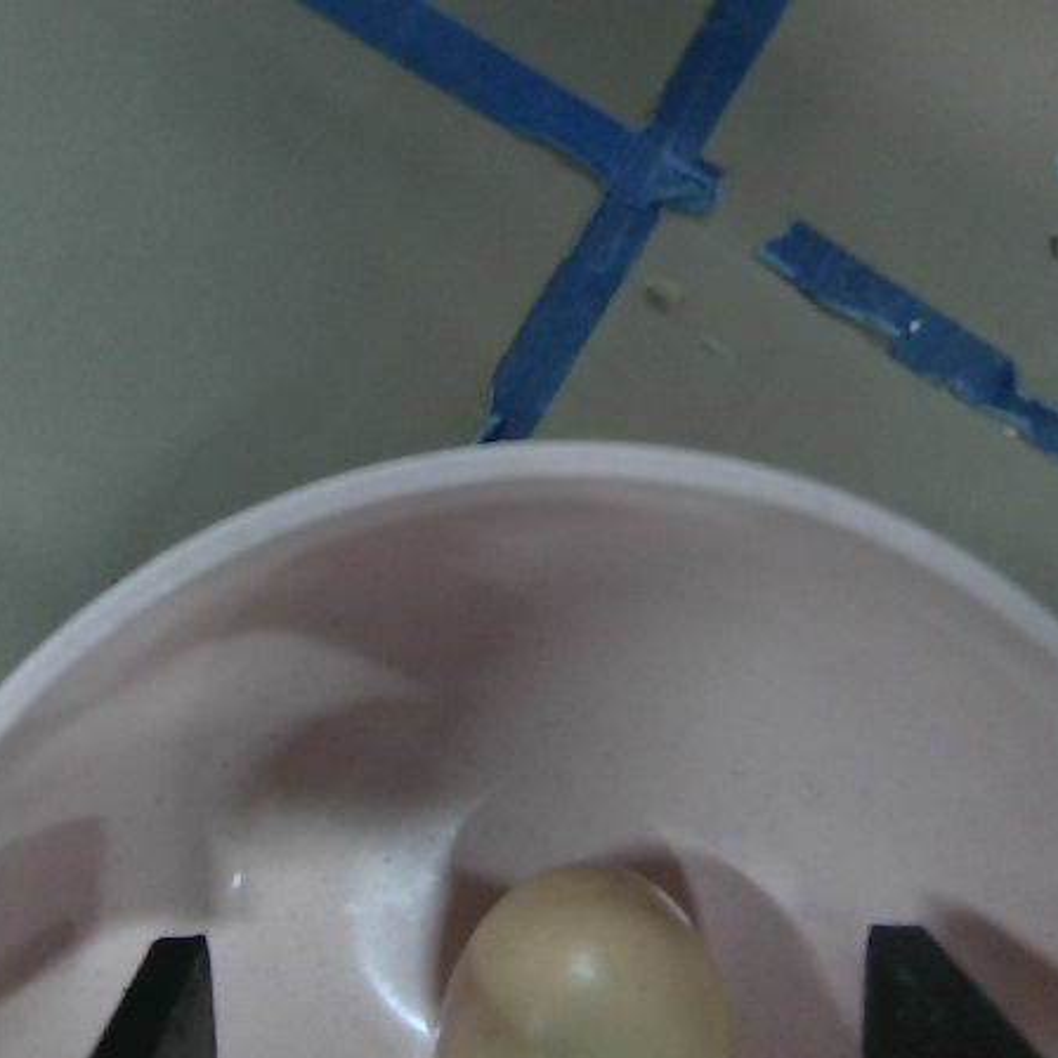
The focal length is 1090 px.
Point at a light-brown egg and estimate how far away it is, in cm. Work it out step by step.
Position in the image: (582, 1004)
Edges: (445, 998), (728, 998)
Apparent size = 728 - 445 = 283 px
Actual size ≈ 4.0 cm
Distance = focal length · actual size / apparent size = 1090 · 4.0 / 283 = 15.4 cm
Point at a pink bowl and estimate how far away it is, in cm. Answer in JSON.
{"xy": [395, 615], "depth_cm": 15.1}
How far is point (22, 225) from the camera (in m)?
0.164
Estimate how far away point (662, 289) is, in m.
0.168
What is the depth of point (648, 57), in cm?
16.4
